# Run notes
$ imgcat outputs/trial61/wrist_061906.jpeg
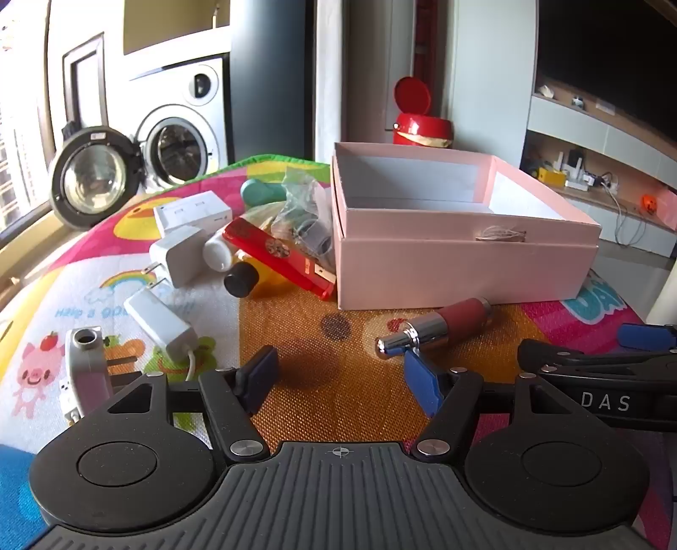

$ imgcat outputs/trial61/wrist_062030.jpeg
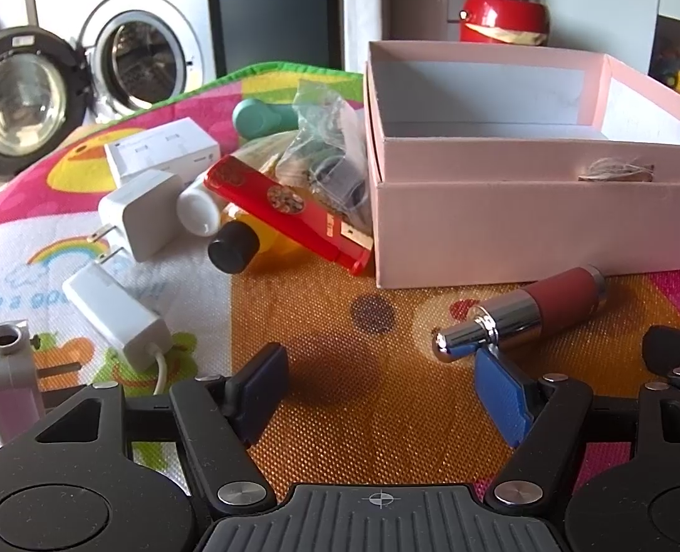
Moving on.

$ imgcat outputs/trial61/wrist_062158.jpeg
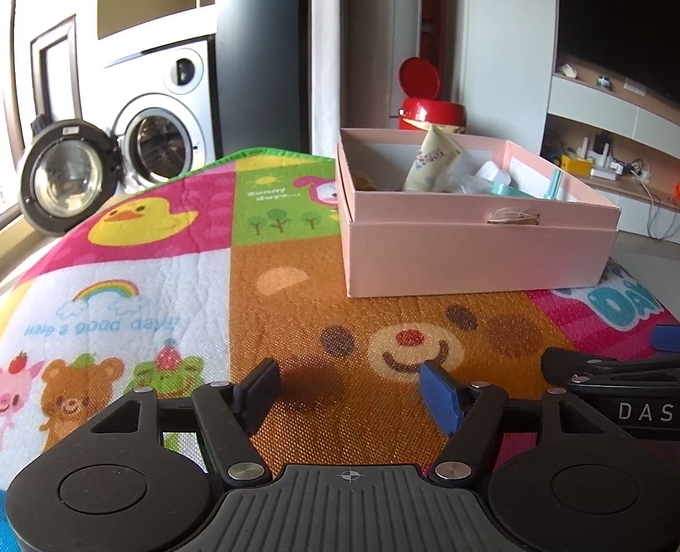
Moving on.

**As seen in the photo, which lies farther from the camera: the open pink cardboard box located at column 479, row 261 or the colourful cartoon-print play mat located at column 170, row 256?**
the colourful cartoon-print play mat

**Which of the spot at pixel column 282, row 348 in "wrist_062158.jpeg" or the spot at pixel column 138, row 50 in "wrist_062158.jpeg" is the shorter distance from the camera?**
the spot at pixel column 282, row 348 in "wrist_062158.jpeg"

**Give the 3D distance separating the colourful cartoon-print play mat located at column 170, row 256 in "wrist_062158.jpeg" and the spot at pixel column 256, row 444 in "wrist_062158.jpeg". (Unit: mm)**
181 millimeters

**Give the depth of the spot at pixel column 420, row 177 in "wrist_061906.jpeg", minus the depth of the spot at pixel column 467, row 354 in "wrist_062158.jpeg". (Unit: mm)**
169 millimeters

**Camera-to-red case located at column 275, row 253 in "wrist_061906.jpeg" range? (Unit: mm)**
199 millimeters

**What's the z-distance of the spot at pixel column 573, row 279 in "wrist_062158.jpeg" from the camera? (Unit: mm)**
214 millimeters

